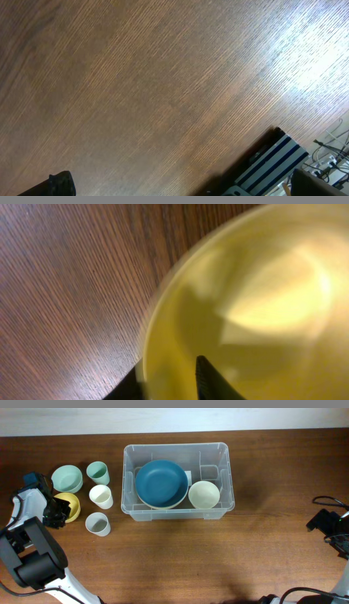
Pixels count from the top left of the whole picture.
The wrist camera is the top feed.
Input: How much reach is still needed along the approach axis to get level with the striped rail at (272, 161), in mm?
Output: 170mm
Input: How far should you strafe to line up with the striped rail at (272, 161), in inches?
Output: 5.2in right
